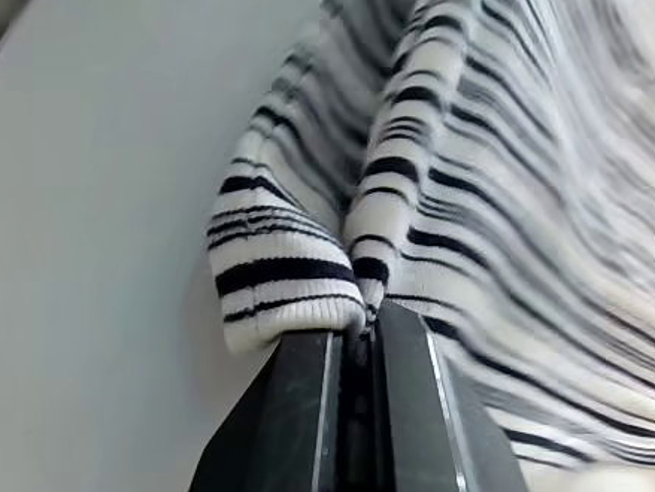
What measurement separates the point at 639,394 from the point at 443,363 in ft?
0.446

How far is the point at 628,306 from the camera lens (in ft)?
0.557

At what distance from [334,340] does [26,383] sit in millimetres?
70

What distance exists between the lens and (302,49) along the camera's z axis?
0.433 feet

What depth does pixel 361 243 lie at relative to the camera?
98 millimetres

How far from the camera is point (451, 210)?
0.126m

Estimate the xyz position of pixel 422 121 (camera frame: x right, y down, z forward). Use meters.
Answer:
(0.025, -0.032, 0.117)

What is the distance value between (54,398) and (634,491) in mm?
172

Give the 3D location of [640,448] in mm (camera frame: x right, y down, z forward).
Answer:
(111, 71, 147)

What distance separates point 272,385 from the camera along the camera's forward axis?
0.212 feet

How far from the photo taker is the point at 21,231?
0.355 feet

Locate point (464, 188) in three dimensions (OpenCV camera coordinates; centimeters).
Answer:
(4.0, -1.6, 13.0)

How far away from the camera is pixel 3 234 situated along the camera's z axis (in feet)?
0.351

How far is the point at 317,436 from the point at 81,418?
0.065m

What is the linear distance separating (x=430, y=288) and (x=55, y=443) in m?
0.091

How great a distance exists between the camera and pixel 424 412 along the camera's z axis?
0.199 feet

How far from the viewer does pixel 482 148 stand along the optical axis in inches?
5.34
